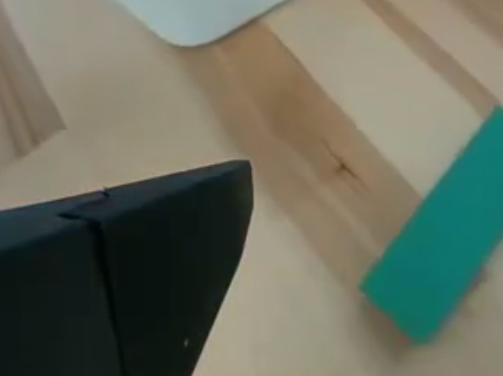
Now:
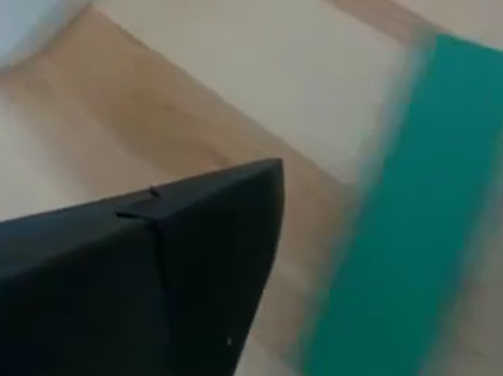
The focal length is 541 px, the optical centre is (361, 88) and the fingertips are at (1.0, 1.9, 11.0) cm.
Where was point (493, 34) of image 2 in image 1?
out of view
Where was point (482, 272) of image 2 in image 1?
[500, 273]
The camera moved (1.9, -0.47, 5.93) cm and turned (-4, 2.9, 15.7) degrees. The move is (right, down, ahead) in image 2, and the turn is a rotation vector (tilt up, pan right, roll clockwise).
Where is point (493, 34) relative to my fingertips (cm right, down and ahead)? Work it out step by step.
Same point in image 1: out of view, so can't triangulate
Depth ≈ 12.1 cm
Right of the camera = (x - centre x) × depth / focal length = (493 - 361) × 12.1 / 541 = 3.0 cm
Down from the camera = (y - centre y) × depth / focal length = (34 - 88) × 12.1 / 541 = -1.2 cm
From the fingertips = (right, down, depth) - fingertips = (3.0, -1.2, 12.1) - (1.0, 1.9, 11.0) = (2.0, -3.1, 1.1) cm
Between the fingers? no
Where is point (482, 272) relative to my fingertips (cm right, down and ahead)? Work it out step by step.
Same point in image 1: (500, 273)
Lens distortion: small
Without the rotation = (500, 273) rotated by (4, -2.9, -15.7) degrees = (507, 191)
Shift in y = 191 - 272 = -81 px
Pixels from centre = 191 - 88 = 103 px
Depth = (focal length × move down - pixels from centre × move ahead) / shift = (541 × (-0.47) - 103 × 5.93) / (-81) = (-254.27 - 610.79) / (-81) = -865.06 / (-81) = 10.7 cm
Right of the camera = (x - centre x) × depth / focal length = (482 - 361) × 10.7 / 541 = 2.4 cm
Down from the camera = (y - centre y) × depth / focal length = (272 - 88) × 10.7 / 541 = 3.6 cm
From the fingertips = (right, down, depth) - fingertips = (2.4, 3.6, 10.7) - (1.0, 1.9, 11.0) = (1.4, 1.7, -0.3) cm
Between the fingers? maybe
